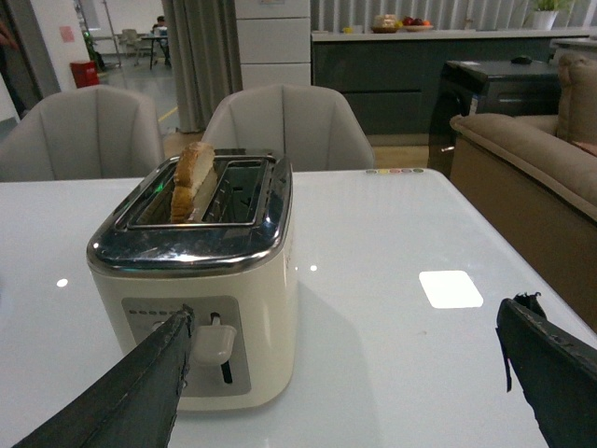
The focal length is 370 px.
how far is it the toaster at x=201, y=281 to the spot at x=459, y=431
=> 10.9 inches
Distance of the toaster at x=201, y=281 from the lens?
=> 9.9 inches
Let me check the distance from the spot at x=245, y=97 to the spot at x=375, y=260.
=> 25.7 inches
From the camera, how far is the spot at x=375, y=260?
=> 22.4 inches
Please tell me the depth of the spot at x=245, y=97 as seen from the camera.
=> 39.6 inches
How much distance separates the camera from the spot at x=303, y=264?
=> 22.2 inches
